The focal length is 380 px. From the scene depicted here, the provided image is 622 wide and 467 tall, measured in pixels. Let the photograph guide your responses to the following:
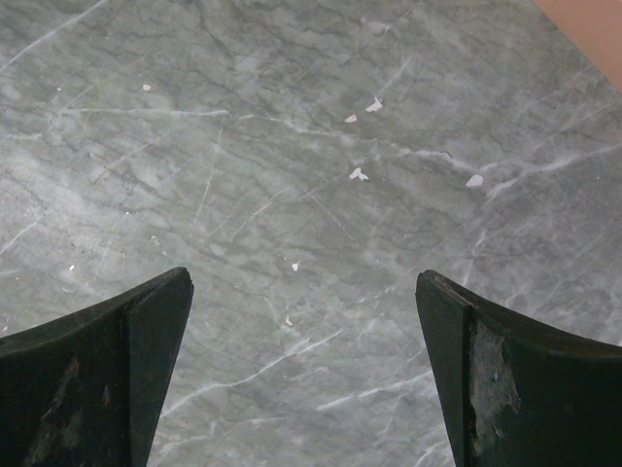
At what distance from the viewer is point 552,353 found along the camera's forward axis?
6.8 centimetres

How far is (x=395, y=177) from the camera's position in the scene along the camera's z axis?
23.2 centimetres

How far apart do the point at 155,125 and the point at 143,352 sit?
153mm

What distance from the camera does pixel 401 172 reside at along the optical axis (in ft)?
0.76

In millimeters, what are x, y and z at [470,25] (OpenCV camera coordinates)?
(89, -120, 221)

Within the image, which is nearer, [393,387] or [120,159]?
[120,159]

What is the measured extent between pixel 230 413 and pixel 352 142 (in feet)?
0.62

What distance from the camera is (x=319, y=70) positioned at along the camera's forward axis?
0.720ft

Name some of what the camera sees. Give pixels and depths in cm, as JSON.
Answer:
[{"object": "marble floor", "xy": [292, 117], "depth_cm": 22.3}]

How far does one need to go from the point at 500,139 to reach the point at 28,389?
9.73 inches

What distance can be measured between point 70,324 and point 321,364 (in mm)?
183

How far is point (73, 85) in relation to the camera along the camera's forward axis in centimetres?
21.2

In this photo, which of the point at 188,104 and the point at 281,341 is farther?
the point at 281,341

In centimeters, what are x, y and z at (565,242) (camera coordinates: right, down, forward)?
(16.1, 0.8, 24.6)

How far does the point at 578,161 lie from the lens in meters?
0.24

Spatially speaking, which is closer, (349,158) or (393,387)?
(349,158)

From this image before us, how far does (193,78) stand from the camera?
216 millimetres

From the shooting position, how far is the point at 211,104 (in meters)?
0.22
